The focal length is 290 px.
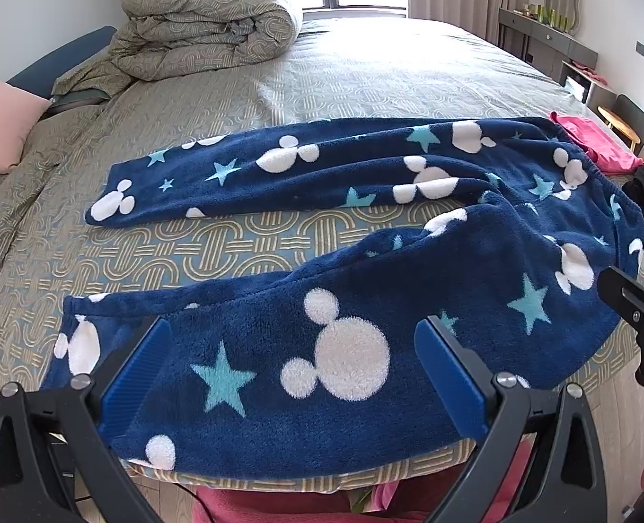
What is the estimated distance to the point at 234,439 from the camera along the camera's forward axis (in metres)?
0.184

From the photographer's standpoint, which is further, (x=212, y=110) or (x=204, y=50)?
(x=204, y=50)

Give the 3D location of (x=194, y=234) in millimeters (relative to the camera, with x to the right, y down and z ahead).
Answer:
(-151, -31, 325)

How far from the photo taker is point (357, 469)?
17.0 cm

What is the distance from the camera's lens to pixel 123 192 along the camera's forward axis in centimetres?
36.9

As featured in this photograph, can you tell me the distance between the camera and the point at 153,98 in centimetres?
64.2

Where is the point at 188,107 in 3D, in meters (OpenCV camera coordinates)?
(-0.307, -0.359, 0.561)

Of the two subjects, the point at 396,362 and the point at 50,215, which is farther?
the point at 50,215

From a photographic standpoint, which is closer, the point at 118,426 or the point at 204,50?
the point at 118,426

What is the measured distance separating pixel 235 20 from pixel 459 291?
0.873m

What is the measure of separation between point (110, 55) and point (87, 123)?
31.9cm

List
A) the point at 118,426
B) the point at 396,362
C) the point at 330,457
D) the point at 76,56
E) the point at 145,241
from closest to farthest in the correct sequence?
the point at 118,426 → the point at 330,457 → the point at 396,362 → the point at 145,241 → the point at 76,56

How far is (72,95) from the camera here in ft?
2.023

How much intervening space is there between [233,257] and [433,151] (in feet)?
0.967

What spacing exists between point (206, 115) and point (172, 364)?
1.680 feet

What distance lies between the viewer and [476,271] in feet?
0.777

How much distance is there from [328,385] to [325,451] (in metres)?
0.052

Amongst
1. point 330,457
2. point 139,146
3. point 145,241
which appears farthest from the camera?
point 139,146

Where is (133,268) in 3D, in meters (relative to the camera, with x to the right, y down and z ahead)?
(-0.224, 0.013, 0.298)

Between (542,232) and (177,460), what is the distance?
42.8cm

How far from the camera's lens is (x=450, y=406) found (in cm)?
8.6

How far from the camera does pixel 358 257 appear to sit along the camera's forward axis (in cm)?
24.5

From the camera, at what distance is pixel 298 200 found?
1.101ft
